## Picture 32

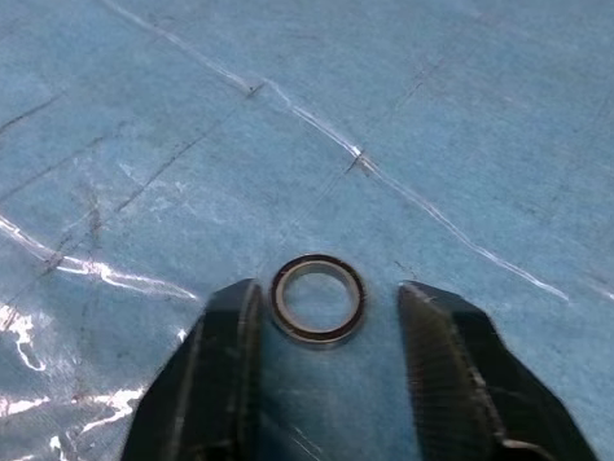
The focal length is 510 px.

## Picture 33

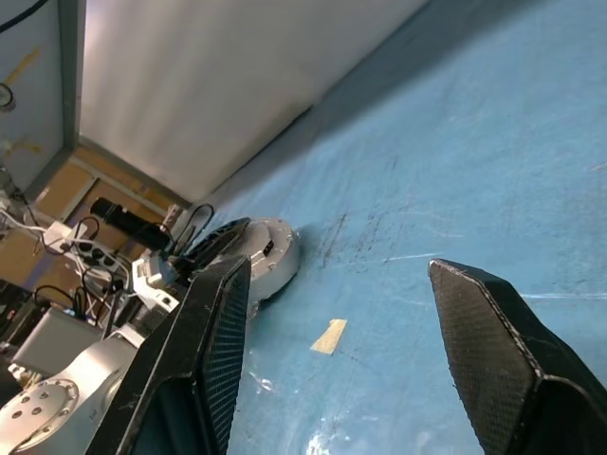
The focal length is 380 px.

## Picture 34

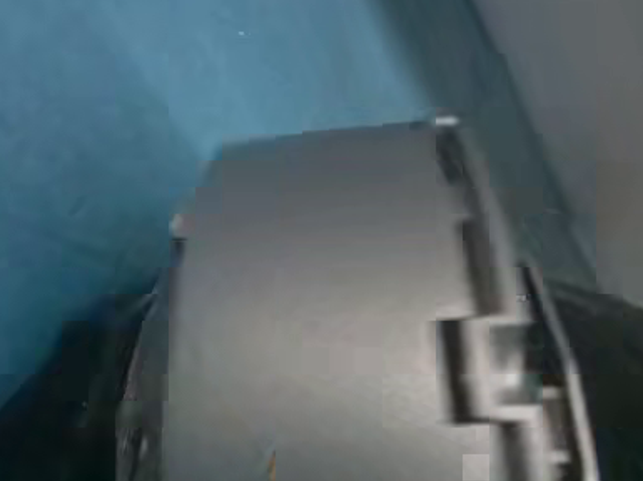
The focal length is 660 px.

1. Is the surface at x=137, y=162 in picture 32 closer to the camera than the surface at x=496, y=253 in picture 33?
yes
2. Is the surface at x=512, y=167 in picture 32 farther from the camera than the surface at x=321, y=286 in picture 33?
no
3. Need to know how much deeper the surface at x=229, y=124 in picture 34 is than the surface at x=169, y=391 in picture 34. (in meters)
0.101 meters
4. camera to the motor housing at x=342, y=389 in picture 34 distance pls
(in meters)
0.060 meters
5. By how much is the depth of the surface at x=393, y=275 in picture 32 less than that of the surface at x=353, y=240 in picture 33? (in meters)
0.177 meters
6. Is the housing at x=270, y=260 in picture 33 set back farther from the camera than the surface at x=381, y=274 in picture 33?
yes
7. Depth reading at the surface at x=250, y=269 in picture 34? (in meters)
0.067 meters
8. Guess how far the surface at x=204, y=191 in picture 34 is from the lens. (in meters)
0.077 meters
